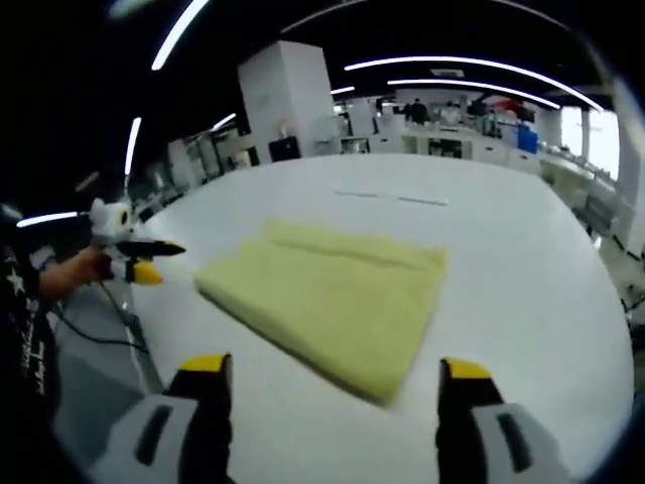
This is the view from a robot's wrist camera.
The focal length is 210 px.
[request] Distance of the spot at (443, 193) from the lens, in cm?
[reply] approximately 46.6 centimeters
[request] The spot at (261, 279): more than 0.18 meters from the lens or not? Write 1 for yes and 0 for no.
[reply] 1
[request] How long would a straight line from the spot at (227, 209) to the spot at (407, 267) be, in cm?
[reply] approximately 66.1 centimeters
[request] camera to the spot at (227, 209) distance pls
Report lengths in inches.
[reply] approximately 27.1 inches
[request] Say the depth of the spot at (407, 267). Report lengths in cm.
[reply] approximately 27.5 centimeters
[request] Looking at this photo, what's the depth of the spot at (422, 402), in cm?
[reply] approximately 14.1 centimeters
